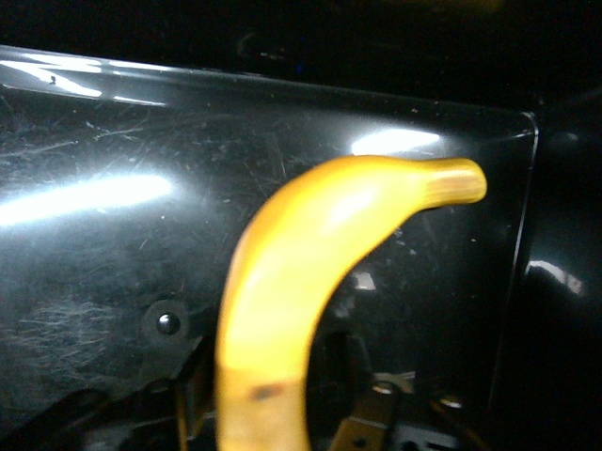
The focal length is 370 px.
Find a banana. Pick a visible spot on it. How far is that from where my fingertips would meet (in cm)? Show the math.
Where the fingertips would meet: at (281, 367), depth ≈ 16.4 cm
Banana: at (301, 264), depth ≈ 12.4 cm
Forward = object depth - fingertip depth = 12.4 - 16.4 = -4.0 cm
Right of the fingertips ≈ 0.9 cm
Down from the fingertips ≈ -5.0 cm
Total distance = √(forward² + right² + down²) = √((-4.0)² + 0.9² + (-5.0)²) = 6.5 cm
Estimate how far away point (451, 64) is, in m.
0.133
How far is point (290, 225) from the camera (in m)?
0.126
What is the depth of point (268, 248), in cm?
12.4
